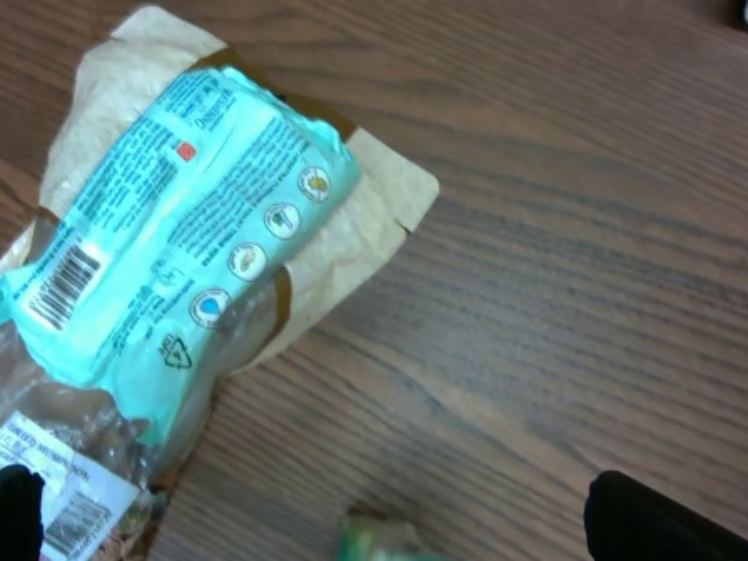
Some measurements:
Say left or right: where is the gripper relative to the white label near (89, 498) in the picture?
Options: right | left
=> right
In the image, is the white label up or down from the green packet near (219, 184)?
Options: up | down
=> down
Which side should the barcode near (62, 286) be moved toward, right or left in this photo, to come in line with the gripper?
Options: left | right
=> right
